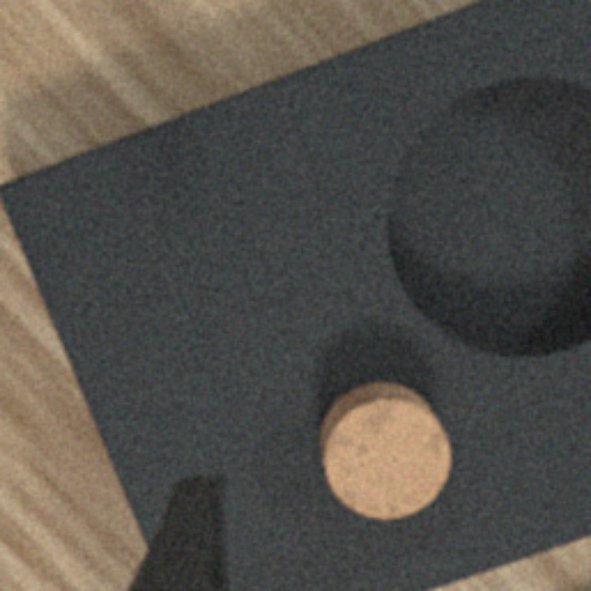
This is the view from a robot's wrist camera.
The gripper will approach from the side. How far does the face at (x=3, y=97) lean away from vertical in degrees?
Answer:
90
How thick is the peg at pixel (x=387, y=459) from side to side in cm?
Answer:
2
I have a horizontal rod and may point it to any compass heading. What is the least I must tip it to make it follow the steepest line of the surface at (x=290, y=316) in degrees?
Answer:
0
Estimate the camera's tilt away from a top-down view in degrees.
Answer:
12
